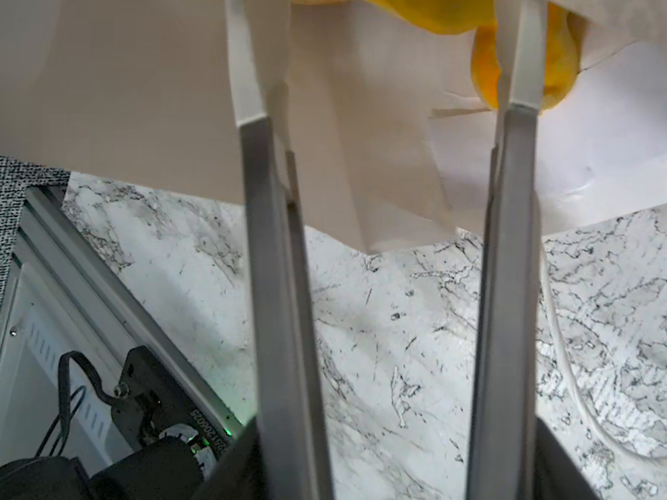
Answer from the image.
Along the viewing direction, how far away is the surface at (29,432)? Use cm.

57.7 centimeters.

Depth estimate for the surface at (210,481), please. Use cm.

8.8 centimeters.

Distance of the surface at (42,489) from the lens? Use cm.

31.2 centimeters.

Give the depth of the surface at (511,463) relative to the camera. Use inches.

3.0 inches.

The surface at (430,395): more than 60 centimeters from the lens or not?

No.

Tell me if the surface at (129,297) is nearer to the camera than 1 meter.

Yes.

